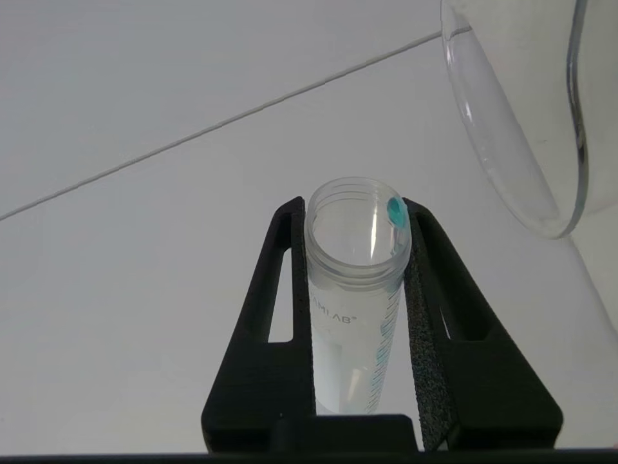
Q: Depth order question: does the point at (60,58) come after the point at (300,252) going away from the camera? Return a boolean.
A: true
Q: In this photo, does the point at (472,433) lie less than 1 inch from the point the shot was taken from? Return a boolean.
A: false
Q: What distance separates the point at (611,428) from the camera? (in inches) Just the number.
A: 12.6
